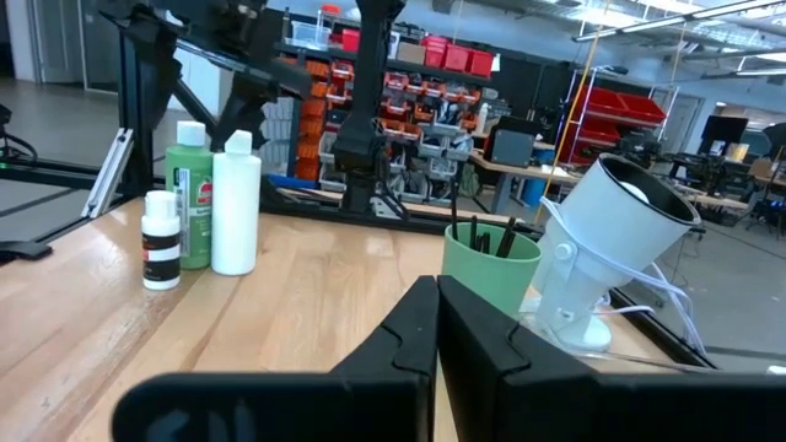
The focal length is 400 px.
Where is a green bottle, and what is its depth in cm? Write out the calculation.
Position in the image: (189, 157)
Edges: (189, 122), (189, 268)
Span in pixels = 268 − 122 = 146 px
True span ≈ 15.9 cm
Distance = focal length × true span / span in pixels = 400 × 15.9 / 146 = 43.6 cm
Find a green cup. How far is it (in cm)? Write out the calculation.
Position in the image: (498, 276)
Edges: (444, 246), (529, 281)
Span in pixels = √((529 − 444)² + (281 − 246)²) = 92 px
True span ≈ 7.6 cm
Distance = focal length × true span / span in pixels = 400 × 7.6 / 92 = 33.0 cm
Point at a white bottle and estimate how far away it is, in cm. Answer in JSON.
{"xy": [236, 165], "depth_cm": 41.8}
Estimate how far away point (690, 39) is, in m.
4.59
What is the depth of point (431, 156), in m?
2.21
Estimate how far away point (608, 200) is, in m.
0.37
